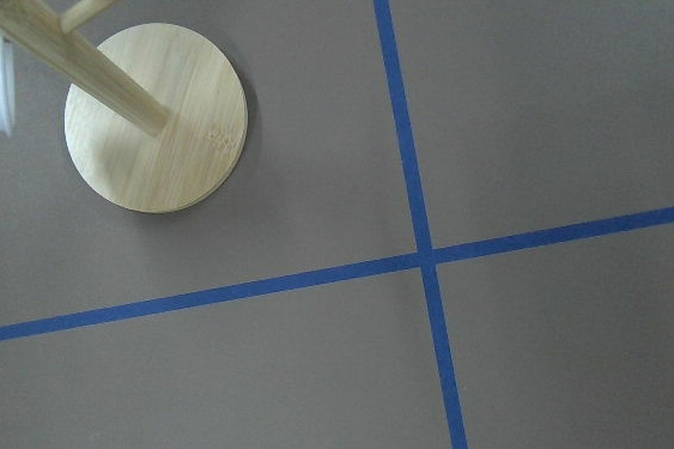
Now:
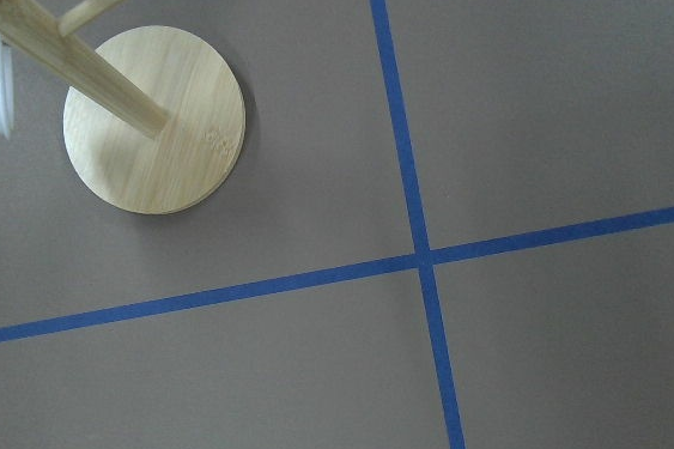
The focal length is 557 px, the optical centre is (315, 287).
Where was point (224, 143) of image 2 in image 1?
[226, 141]
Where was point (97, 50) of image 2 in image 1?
[99, 48]
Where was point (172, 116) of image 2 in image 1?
[174, 114]
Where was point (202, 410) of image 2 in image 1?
[204, 409]
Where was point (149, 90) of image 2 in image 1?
[150, 88]
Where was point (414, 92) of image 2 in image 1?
[417, 91]
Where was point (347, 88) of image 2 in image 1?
[350, 86]
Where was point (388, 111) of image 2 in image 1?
[390, 110]
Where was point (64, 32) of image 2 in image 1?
[65, 29]
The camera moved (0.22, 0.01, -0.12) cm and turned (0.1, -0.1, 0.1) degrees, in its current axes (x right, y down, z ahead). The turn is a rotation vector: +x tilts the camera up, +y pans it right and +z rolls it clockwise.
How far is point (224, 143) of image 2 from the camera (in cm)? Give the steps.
Match in image 1: (226, 141)
Lens distortion: small
Corrected for the turn = (226, 141) rotated by (-0.1, 0.1, -0.1) degrees = (227, 142)
Shift in x = 227 − 224 = 3 px, too small to triangulate
Depth by eye ≈ 37.3 cm
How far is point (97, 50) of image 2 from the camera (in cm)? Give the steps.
Match in image 1: (99, 48)
Lens distortion: small
Corrected for the turn = (99, 48) rotated by (-0.1, 0.1, -0.1) degrees = (100, 50)
Shift in x = 100 − 97 = 3 px, too small to triangulate
Depth by eye ≈ 38.2 cm
